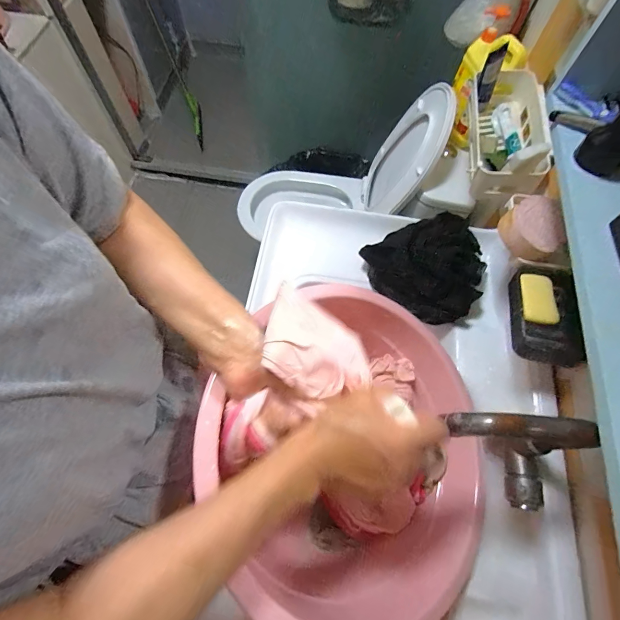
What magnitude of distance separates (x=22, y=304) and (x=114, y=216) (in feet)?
0.51

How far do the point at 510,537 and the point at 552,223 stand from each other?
1.483 feet

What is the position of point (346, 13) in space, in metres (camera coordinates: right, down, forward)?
(0.109, -0.889, 1.035)

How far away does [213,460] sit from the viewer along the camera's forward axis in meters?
0.34

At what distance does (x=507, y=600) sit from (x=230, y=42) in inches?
84.34

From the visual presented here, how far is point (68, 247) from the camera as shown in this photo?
0.25 m

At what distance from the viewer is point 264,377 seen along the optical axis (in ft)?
1.15

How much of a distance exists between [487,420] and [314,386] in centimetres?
16.3

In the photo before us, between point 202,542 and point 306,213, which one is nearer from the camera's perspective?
point 202,542

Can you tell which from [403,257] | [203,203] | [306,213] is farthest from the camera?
[203,203]

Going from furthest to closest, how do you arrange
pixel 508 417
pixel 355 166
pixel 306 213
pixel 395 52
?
pixel 355 166
pixel 395 52
pixel 306 213
pixel 508 417

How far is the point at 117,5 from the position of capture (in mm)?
1508

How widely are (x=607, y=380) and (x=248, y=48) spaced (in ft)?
6.17

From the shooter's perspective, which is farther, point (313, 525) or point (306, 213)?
point (306, 213)

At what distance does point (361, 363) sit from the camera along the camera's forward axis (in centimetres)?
36.8

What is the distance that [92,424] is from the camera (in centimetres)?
25.9

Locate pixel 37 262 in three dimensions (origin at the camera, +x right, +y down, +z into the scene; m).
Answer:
(-0.176, -0.031, 0.223)

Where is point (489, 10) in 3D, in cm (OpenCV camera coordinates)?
(40.8, -68.0, 78.4)

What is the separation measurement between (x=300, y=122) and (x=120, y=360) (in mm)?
1676

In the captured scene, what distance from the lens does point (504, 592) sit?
1.514 ft

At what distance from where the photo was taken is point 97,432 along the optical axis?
26.5 centimetres

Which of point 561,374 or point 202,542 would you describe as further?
point 561,374

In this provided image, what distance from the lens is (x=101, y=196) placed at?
0.32 metres
